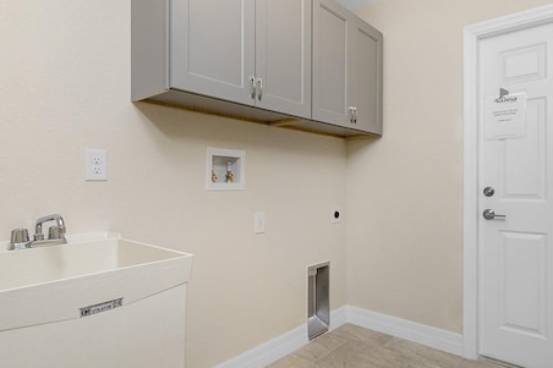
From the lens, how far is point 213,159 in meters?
1.96

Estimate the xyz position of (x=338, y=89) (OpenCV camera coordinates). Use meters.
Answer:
(0.39, -0.58, 2.22)

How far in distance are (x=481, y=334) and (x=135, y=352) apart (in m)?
2.09

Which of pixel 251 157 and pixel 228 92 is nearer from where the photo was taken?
pixel 228 92

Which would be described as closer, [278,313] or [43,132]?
[43,132]

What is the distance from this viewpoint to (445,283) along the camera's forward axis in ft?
7.54

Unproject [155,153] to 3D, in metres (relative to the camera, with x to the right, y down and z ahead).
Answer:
(-0.56, -0.14, 1.72)

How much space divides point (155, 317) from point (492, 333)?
6.79ft

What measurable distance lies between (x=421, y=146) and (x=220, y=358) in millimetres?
1835

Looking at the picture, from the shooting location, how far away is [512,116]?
2076 millimetres

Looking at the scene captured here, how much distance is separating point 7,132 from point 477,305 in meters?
2.56

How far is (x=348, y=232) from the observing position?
284cm

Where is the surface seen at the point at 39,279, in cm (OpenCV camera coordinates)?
(-82, 33, 131)

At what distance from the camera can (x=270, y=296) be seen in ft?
7.36

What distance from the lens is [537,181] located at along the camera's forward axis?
1.99 m

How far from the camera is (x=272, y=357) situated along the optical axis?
2207mm

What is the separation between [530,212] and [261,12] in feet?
6.13

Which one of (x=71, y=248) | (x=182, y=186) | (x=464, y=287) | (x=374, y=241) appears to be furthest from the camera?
(x=374, y=241)

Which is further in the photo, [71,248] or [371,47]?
[371,47]

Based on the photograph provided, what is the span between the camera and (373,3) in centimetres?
267

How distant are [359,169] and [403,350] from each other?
1.31m

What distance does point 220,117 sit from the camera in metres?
1.97

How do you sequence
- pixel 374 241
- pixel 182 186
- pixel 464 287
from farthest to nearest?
pixel 374 241 → pixel 464 287 → pixel 182 186
